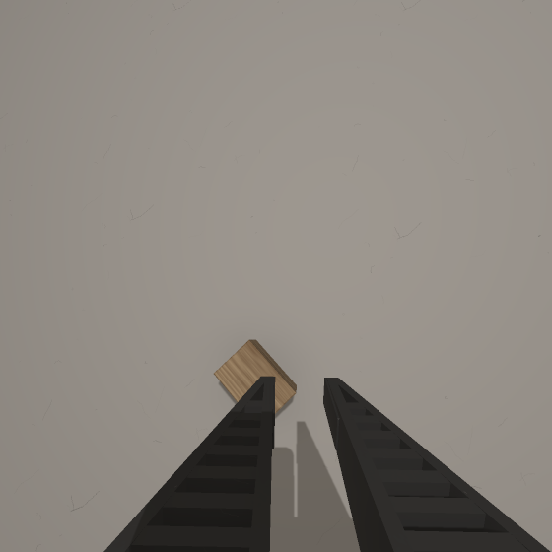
less depth (the block at x=250, y=370 vs the spot at pixel x=166, y=34)	the block at x=250, y=370
the spot at pixel x=424, y=139 camera depth	11.0 inches
camera depth of the spot at pixel x=314, y=517	8.9 inches
